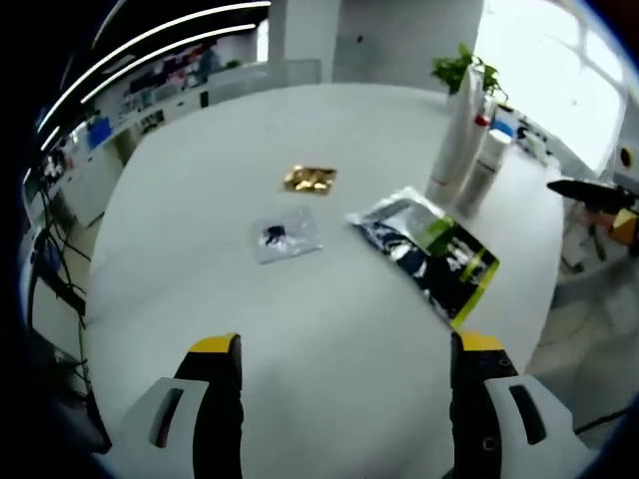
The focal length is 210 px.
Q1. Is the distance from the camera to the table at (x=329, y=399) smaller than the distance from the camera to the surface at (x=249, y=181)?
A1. Yes

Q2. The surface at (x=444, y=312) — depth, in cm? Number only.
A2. 16.8

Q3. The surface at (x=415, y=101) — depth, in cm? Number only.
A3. 75.8

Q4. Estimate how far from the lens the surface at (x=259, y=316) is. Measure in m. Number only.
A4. 0.159

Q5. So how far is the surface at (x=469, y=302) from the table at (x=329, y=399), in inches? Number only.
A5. 6.0

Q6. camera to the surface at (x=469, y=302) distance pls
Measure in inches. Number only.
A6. 6.8

